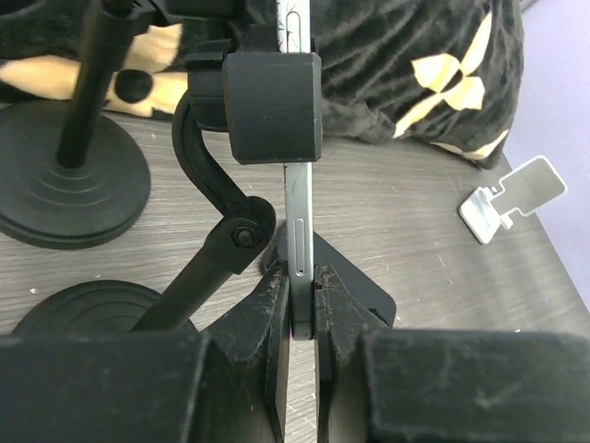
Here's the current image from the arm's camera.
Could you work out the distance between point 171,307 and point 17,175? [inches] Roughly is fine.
Estimated: 6 in.

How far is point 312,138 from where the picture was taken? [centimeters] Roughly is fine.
Point 312,138 sits about 10 cm away.

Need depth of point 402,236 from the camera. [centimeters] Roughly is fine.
Somewhere near 48 cm.

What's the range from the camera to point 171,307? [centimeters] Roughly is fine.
That's 17 cm.

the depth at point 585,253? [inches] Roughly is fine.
The camera is 29 in from point 585,253.

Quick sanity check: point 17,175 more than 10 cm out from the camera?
Yes.

